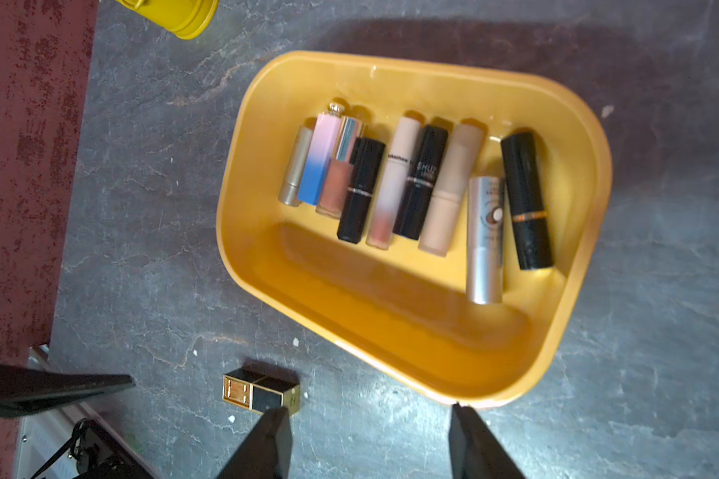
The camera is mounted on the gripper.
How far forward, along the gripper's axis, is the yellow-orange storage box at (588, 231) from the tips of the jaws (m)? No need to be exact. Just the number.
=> 0.08
